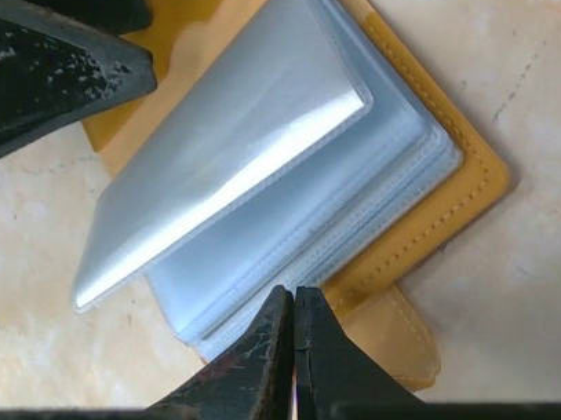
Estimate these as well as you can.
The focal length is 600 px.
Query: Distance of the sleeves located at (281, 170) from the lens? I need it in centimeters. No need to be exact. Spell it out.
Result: fourteen centimetres
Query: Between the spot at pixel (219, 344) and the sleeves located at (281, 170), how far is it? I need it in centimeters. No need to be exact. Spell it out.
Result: six centimetres
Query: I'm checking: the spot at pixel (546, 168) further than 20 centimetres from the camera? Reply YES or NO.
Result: NO
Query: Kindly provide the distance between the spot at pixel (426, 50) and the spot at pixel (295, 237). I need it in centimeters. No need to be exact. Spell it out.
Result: six centimetres
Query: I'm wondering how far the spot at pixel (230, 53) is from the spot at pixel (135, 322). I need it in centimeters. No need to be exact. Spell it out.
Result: ten centimetres
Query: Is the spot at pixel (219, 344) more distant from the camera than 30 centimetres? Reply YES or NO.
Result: NO
